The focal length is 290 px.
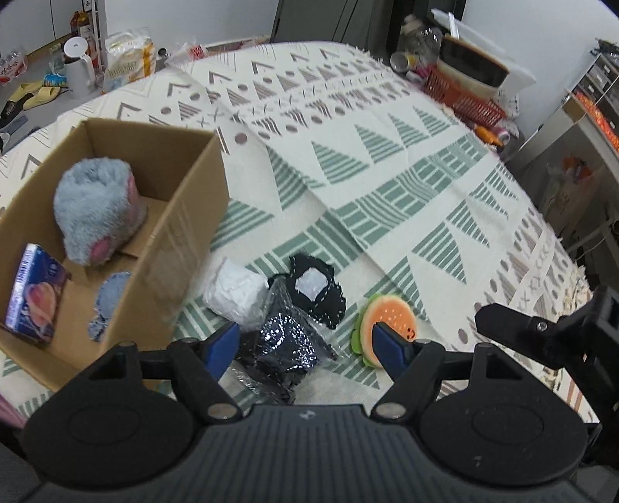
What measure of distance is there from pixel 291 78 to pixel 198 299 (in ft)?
1.24

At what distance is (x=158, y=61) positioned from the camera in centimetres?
95.2

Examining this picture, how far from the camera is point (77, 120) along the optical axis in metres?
0.28

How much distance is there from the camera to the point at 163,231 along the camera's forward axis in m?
0.14

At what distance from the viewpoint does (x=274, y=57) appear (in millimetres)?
425

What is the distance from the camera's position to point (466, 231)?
12.58 inches

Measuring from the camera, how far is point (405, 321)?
0.22 metres

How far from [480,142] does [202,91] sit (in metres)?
0.50

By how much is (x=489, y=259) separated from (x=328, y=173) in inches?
9.00

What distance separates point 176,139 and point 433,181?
31.5cm

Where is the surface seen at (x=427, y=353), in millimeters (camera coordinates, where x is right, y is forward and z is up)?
(41, 87, -32)

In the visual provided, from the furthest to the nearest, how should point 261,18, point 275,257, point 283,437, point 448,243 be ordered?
point 261,18 → point 448,243 → point 275,257 → point 283,437

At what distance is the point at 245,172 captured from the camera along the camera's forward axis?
293 millimetres

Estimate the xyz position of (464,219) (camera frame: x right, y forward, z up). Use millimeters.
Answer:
(203, 330, 50)

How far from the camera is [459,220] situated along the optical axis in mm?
325

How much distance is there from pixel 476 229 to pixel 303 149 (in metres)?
0.24

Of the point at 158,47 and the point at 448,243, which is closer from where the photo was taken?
the point at 448,243

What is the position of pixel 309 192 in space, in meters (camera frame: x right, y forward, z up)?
(0.003, 0.280, 0.065)

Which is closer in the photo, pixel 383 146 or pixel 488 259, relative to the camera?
pixel 488 259

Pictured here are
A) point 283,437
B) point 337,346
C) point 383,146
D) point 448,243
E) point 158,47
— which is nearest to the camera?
point 283,437

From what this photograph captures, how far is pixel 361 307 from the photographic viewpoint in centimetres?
24.6

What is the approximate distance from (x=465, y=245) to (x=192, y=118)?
1.225 ft
